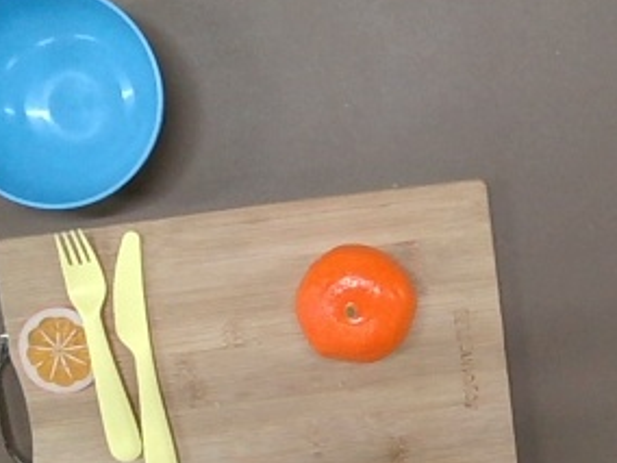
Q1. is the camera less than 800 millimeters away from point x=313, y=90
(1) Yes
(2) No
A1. 1

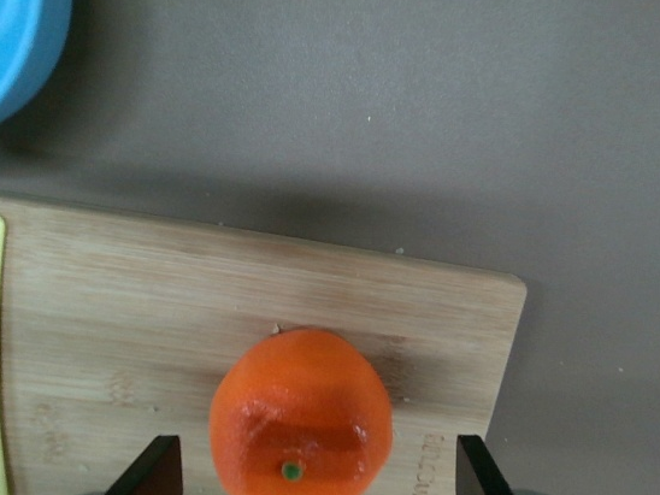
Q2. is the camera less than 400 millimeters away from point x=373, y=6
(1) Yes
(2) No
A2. 1

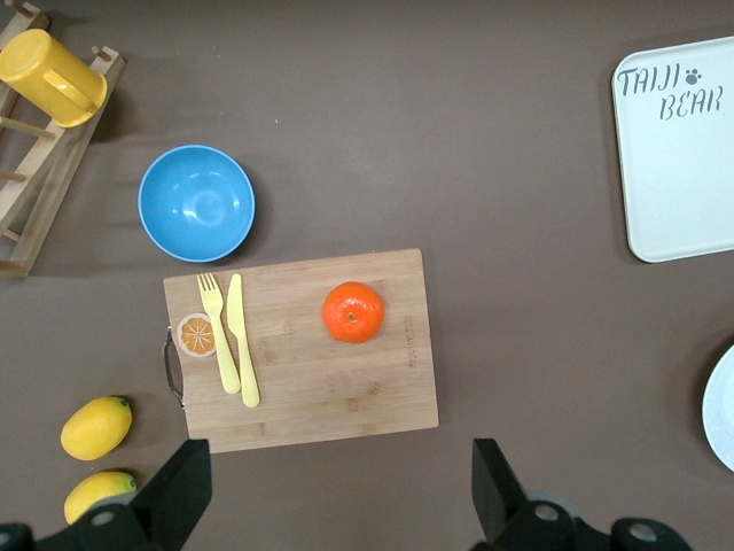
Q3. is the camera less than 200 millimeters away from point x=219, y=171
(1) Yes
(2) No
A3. 2

